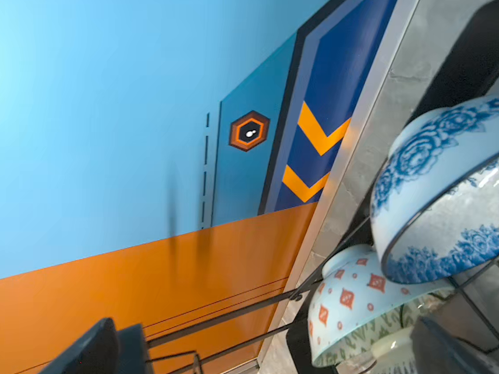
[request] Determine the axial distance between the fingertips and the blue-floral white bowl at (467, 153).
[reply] About 4 cm
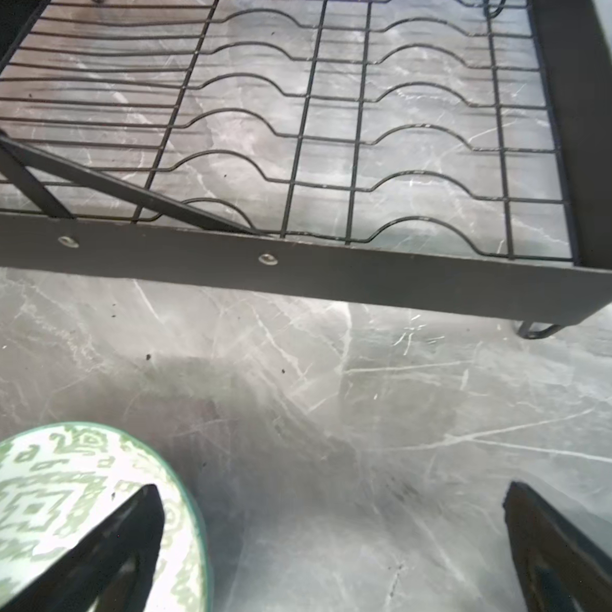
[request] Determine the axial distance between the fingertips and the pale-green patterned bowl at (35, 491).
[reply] About 4 cm
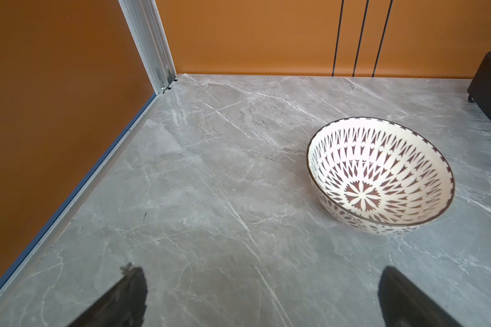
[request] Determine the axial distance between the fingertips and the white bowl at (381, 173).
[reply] About 14 cm
